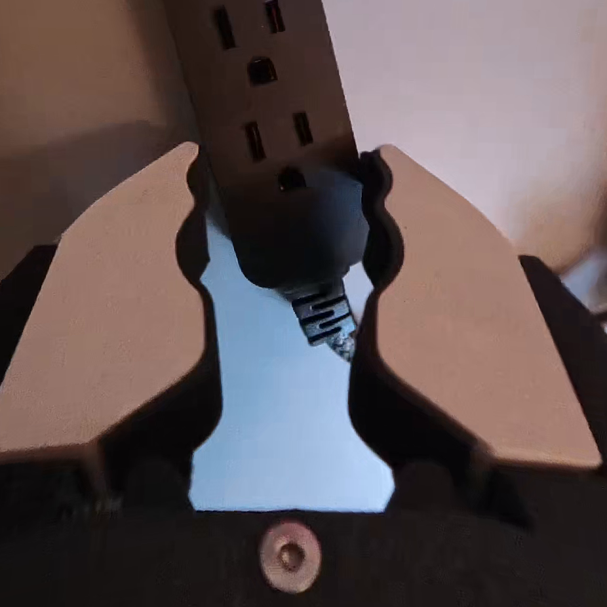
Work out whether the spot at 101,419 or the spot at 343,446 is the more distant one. the spot at 343,446
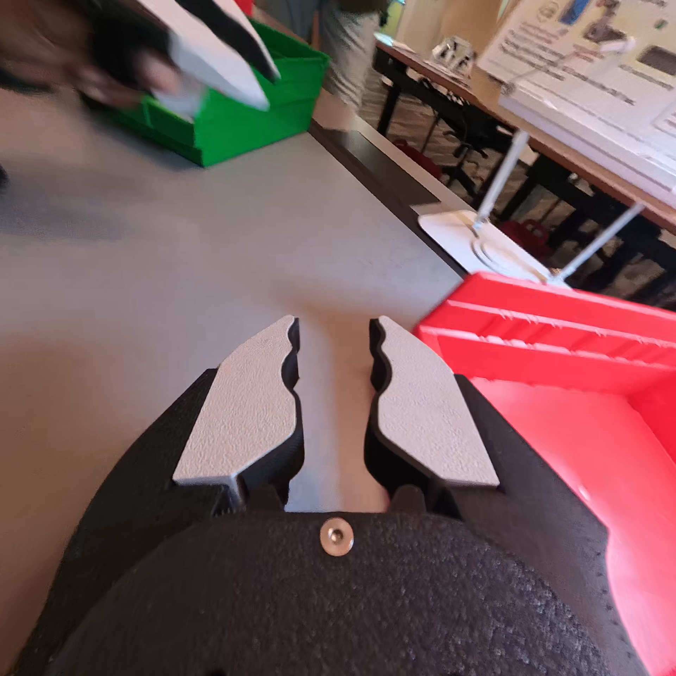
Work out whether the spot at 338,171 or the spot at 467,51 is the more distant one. the spot at 467,51
